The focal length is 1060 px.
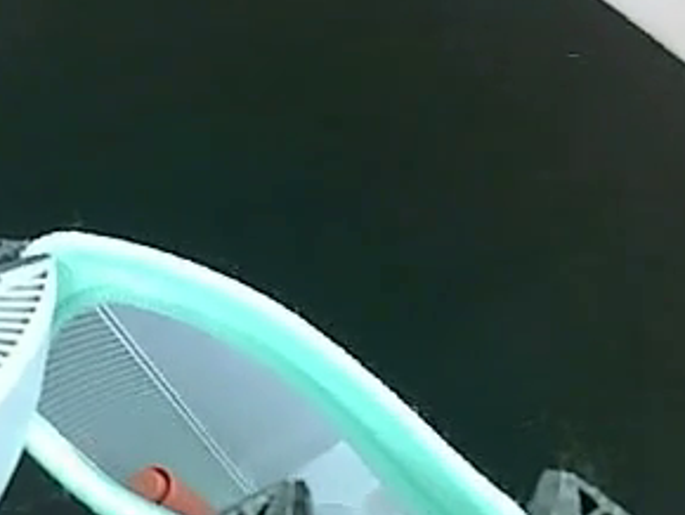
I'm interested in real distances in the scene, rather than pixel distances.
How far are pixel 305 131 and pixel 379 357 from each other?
0.130m

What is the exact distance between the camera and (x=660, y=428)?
422 millimetres

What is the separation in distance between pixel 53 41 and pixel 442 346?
0.250 meters

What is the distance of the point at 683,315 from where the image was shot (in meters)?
0.458

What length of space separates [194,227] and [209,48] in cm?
11.5

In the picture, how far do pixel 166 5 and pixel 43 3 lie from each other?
60mm

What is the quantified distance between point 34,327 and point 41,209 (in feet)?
0.951

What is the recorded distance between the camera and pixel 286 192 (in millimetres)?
487

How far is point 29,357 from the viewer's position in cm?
18.7

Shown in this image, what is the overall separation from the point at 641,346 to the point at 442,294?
87 mm

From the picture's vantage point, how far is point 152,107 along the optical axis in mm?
514

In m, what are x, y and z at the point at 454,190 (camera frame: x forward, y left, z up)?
(0.496, -0.052, 0.031)

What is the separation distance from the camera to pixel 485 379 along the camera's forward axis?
0.431m

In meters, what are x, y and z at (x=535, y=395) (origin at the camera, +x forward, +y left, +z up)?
(0.428, -0.078, -0.056)

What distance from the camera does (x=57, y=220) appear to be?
467 mm

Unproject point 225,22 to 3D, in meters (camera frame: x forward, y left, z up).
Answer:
(0.555, 0.059, 0.118)

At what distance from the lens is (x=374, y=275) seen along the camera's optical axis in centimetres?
46.1

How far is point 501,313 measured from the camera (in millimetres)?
452
